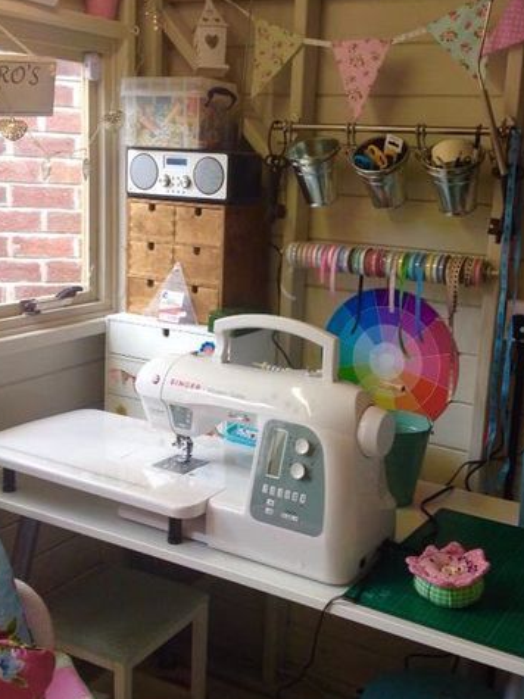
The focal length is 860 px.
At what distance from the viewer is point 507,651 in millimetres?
1397

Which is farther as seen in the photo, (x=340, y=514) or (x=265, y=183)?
(x=265, y=183)

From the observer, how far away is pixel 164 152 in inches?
90.2

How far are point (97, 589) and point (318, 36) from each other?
1586 mm

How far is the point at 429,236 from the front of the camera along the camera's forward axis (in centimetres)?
218

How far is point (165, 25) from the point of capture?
8.00ft

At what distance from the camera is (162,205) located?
233 centimetres

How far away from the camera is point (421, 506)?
195 cm

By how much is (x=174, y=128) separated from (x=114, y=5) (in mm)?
380

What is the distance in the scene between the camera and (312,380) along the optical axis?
5.53ft

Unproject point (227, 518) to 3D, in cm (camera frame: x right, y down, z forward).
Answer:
(-7, 33, 170)

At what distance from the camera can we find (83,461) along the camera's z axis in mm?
1914

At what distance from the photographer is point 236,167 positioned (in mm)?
2222

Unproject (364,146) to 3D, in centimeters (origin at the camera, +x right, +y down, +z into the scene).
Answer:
(25, -49, 206)

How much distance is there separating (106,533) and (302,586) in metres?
0.44

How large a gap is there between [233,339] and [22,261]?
2.02 feet

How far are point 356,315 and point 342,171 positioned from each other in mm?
385

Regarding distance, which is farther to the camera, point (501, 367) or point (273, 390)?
point (501, 367)

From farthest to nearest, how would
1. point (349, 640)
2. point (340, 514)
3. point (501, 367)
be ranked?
point (349, 640) > point (501, 367) > point (340, 514)

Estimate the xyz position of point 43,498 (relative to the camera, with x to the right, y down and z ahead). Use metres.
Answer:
(-0.49, 0.33, 1.97)

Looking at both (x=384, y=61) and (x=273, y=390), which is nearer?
(x=273, y=390)

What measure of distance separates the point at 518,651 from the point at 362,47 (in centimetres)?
142

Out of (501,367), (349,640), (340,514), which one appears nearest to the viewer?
(340,514)
